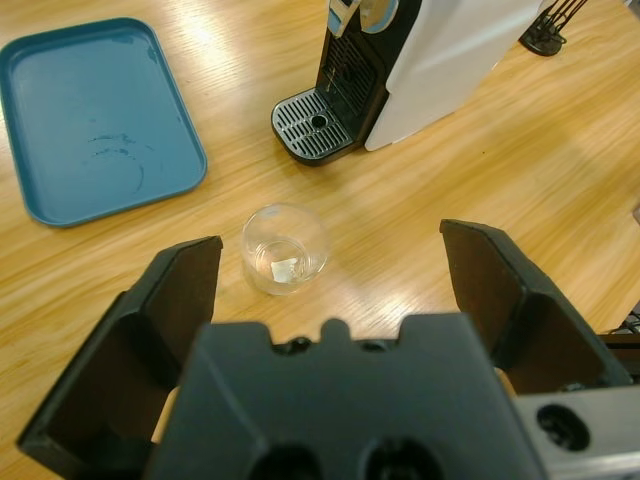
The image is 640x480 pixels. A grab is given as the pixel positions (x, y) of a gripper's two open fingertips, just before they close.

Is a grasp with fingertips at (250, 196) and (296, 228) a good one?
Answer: Yes

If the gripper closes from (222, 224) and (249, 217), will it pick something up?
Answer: No

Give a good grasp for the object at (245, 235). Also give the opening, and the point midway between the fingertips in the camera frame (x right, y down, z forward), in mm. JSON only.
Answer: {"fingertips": [[234, 223], [263, 235]], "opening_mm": 32, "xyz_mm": [-82, -31, 314]}

